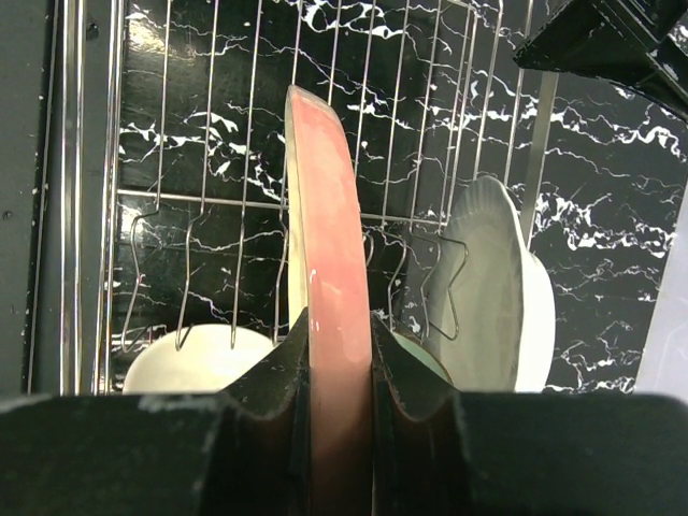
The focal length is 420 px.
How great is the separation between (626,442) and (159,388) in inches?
11.71

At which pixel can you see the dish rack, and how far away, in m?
(161, 194), 0.319 m

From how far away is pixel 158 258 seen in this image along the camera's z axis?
12.83 inches

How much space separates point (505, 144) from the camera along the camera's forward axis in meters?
0.443

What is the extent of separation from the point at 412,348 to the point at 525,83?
302mm

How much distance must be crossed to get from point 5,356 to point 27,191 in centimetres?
11.8

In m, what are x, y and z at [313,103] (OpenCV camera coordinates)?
(-0.010, -0.048, 0.126)

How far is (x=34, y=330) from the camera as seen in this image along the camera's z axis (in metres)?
0.301

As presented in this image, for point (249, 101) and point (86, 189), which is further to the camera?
point (249, 101)

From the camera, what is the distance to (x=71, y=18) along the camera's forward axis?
27.6 centimetres

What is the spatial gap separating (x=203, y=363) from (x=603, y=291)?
510mm

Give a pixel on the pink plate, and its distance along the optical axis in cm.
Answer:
(328, 215), 10.4 cm

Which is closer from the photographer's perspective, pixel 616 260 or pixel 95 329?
pixel 95 329

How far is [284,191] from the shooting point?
1.171ft

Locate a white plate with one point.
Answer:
(505,290)

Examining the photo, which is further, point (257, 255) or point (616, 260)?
point (616, 260)

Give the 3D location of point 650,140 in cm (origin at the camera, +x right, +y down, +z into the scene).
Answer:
(39.1, -15.8, 53.8)

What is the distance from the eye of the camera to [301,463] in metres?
0.067

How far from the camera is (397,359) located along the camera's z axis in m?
0.095

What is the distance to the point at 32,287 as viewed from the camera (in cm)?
29.6
